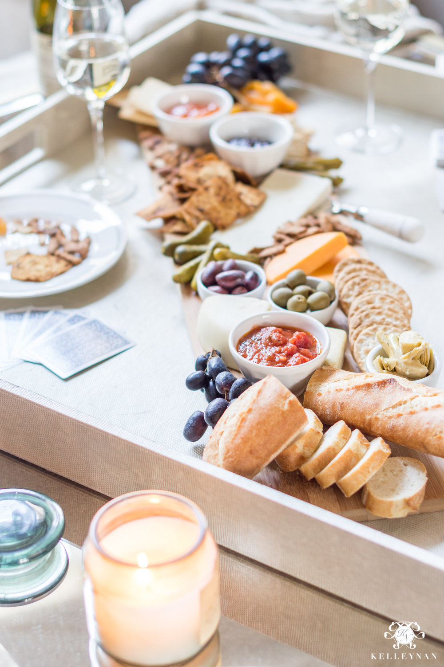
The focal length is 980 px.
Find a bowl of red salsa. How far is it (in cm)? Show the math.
Position in the image: (280, 347)
Edge pixels: (228, 343), (327, 352)
Span in pixels = sqrt((327 - 228)^2 + (352 - 343)^2) = 99 px
Real span: about 7.7 cm
Distance from the camera = focal length * real span / span in pixels = 980 * 7.7 / 99 = 76.2 cm
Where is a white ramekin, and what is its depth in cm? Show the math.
Position in the image: (283, 373)
Edge pixels: (228, 341), (326, 355)
Span in pixels = sqrt((326 - 228)^2 + (355 - 341)^2) = 99 px
Real span: about 7.6 cm
Distance from the camera = focal length * real span / span in pixels = 980 * 7.6 / 99 = 75.2 cm
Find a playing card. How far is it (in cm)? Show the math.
Position in the image: (79, 347)
Edge pixels: (36, 357), (125, 336)
Span in pixels = sqrt((125 - 36)^2 + (357 - 336)^2) = 91 px
Real span: about 7.8 cm
Distance from the camera = focal length * real span / span in pixels = 980 * 7.8 / 91 = 84.0 cm
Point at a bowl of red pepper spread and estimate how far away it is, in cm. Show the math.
Position in the image: (278, 346)
Edge pixels: (237, 345), (321, 347)
Span in pixels = sqrt((321 - 237)^2 + (347 - 345)^2) = 84 px
Real span: about 6.6 cm
Distance from the camera = focal length * real span / span in pixels = 980 * 6.6 / 84 = 77.0 cm
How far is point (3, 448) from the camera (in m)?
0.73
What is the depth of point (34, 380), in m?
0.80
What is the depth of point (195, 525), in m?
0.57
